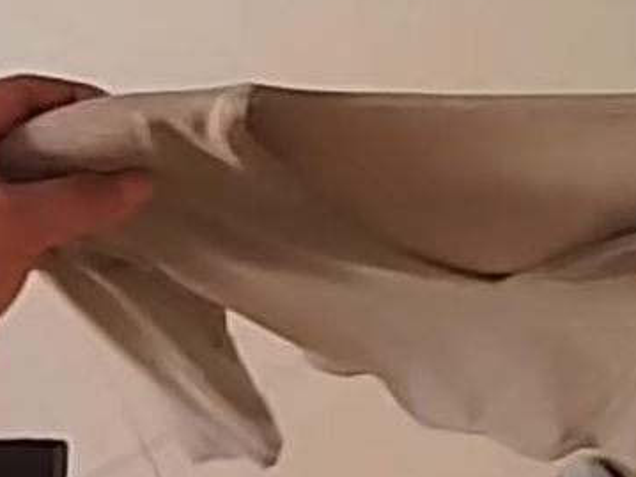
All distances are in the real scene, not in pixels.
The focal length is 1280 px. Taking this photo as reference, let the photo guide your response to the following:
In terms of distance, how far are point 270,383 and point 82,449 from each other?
9.18 inches

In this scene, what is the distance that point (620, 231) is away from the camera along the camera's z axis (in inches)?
22.34

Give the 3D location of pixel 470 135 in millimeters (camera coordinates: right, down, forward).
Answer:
(62, -42, 521)

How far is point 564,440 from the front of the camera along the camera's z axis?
2.859 ft

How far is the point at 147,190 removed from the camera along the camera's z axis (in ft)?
1.71

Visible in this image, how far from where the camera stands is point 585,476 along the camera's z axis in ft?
4.58

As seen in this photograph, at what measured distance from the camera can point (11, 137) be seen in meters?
0.52

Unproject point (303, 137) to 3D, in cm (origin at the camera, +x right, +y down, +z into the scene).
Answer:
(-0.5, -4.0, 51.4)

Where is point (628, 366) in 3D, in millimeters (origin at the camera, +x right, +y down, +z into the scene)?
(183, 76, 741)

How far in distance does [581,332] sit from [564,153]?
18.6cm

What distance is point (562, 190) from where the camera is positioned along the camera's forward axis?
21.63 inches

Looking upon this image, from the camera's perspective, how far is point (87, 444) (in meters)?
1.55

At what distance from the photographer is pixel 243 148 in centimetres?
51.1

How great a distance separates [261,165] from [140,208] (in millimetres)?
50

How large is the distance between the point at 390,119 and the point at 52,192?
13.1cm

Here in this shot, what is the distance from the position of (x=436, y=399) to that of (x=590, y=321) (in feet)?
0.64

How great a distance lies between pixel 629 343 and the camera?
0.71 metres
